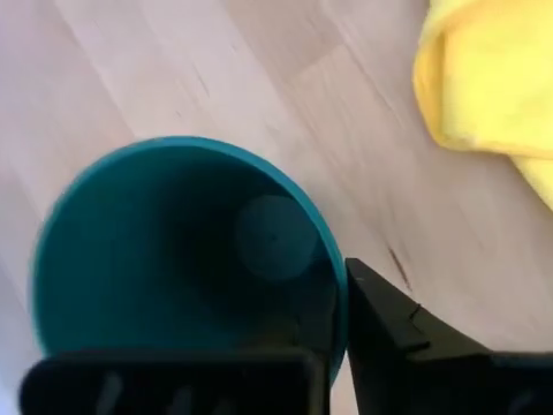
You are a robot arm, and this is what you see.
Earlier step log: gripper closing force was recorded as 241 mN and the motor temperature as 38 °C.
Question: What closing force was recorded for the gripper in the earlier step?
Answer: The recorded gripper closing force was 241 mN.

Question: Checking: how far is the dark green cup located at [164, 254] from my camera right now?
Answer: ~15cm

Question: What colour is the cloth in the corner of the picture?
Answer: The cloth is yellow.

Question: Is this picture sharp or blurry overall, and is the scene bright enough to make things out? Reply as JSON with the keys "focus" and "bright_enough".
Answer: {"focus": "blurry", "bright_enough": true}

Question: What's the depth to the spot at [432, 278]?
Answer: ~20cm

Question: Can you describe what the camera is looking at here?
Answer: The camera looks down at a light wooden surface with an open, round container and a folded piece of cloth in the upper right corner. Dark gripper parts show along the bottom edge, right by the container's rim.

